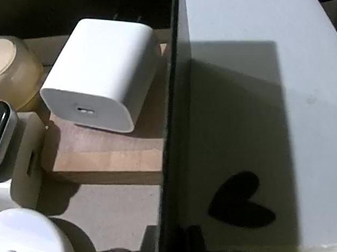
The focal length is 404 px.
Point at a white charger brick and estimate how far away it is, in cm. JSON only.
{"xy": [100, 80], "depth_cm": 16.0}
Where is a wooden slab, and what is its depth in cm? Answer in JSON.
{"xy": [108, 152], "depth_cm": 17.9}
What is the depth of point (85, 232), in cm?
17.7
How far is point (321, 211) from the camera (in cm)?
17.4
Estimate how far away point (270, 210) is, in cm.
17.7
